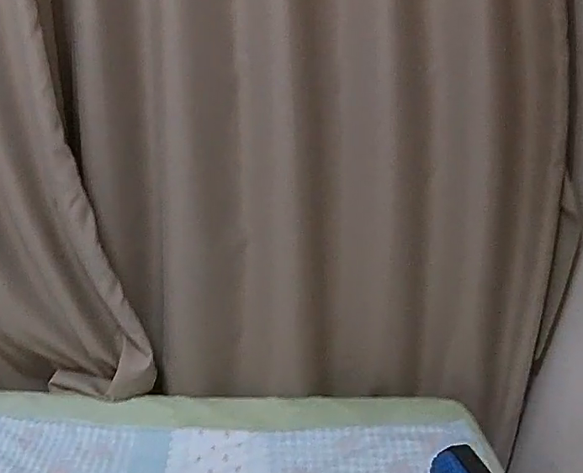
checking depth order, point [34, 459] or point [68, 269] nearer the camera? point [34, 459]
checking depth order, point [203, 297] or point [37, 169] nearer the camera? point [37, 169]
How far back from the lens is point [578, 0] (mm)? Leave out the unit. 766
What is the depth value of point [419, 443] (mm)? Leave out the unit. 866
Point [519, 239] closer than 2000 millimeters to the lens? Return a boolean. True
How long would a straight line from point [578, 0] to point [203, 297] be (mm)? Leave out the unit. 920
